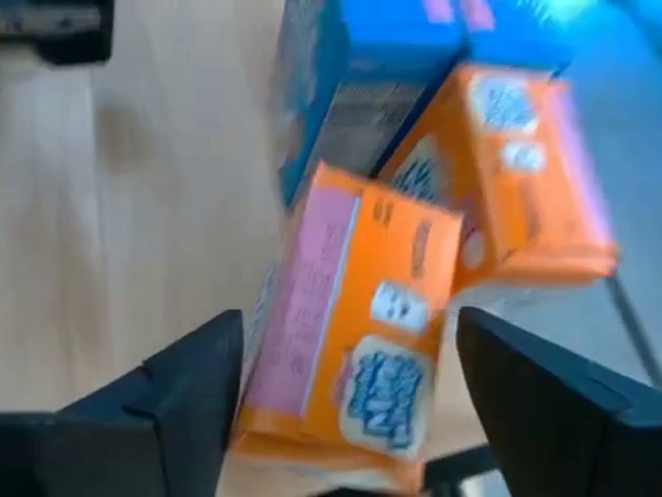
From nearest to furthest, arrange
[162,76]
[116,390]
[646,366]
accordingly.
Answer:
[116,390], [162,76], [646,366]

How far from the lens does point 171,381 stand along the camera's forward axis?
2.60 inches

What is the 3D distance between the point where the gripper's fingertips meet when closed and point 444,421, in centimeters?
14.3

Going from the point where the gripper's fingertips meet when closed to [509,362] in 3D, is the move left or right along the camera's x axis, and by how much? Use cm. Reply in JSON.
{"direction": "right", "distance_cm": 2.6}

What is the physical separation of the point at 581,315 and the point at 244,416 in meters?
1.746

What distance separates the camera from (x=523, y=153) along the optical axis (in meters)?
0.136

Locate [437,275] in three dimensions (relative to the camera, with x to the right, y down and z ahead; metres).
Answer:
(0.024, 0.006, 0.102)

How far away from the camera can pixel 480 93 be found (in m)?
0.144

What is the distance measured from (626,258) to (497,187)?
1.940m

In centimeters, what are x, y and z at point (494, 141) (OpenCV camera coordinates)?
(4.9, -3.2, 13.6)

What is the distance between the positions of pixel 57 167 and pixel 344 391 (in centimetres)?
37.6

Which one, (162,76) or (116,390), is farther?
(162,76)

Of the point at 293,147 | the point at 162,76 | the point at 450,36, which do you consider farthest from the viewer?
the point at 162,76

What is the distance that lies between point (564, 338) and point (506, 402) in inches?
64.63

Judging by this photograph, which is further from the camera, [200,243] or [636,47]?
[636,47]

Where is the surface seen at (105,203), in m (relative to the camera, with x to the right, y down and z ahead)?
(-0.112, -0.022, 0.218)

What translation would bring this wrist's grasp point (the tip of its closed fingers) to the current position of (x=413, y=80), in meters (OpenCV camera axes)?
(0.023, -0.078, 0.050)

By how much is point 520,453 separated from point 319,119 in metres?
0.135

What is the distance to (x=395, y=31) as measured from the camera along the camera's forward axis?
0.144 metres

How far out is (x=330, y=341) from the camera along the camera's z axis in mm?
91

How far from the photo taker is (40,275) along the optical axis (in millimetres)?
332

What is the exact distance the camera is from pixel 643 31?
7.961ft

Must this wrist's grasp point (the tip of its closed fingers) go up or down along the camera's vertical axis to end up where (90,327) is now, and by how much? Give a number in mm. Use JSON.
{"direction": "down", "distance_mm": 42}

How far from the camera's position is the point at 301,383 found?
0.087m

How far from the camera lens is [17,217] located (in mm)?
342

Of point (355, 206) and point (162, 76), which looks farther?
point (162, 76)

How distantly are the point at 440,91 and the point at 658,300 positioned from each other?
6.438 ft
